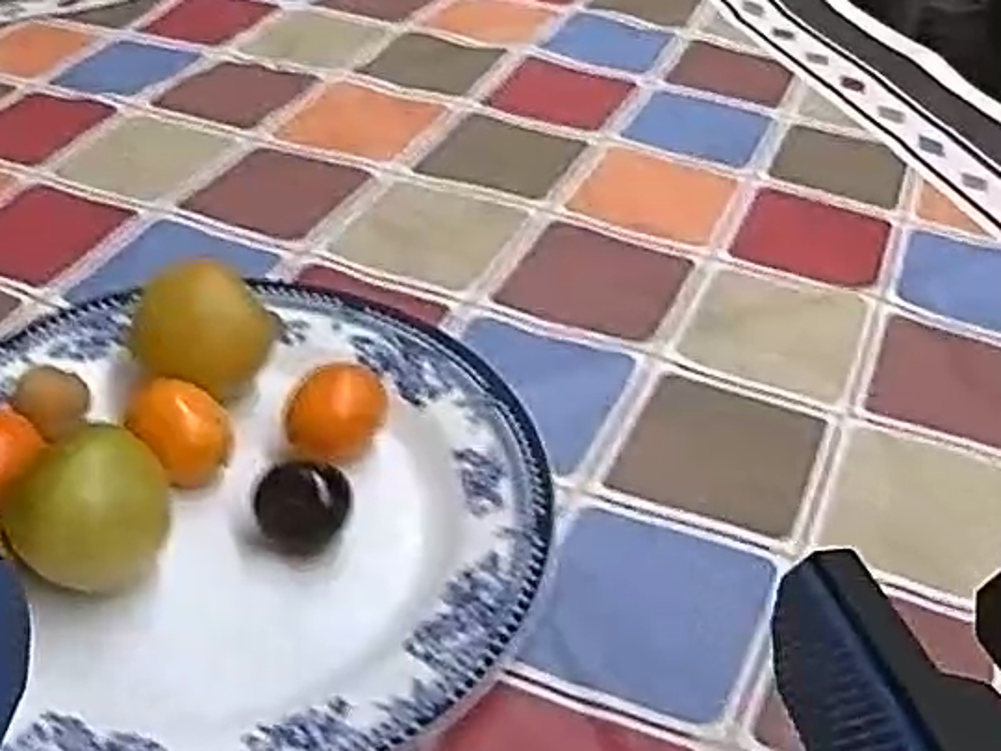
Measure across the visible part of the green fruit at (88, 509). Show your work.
Physical size ≈ 4.4 cm
Opposite edges: (38, 459), (149, 570)
Apparent size = √((149 - 38)² + (570 - 459)²) = 157 px
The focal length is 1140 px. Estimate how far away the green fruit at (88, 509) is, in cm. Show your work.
Distance = focal length · physical size / apparent size = 1140 · 4.4 / 157 = 31.9 cm
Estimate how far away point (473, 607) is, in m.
0.31
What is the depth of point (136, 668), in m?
0.30
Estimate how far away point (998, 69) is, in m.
1.68
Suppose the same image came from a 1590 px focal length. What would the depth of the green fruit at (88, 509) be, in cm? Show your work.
Distance = focal length · physical size / apparent size = 1590 · 4.4 / 157 = 44.6 cm
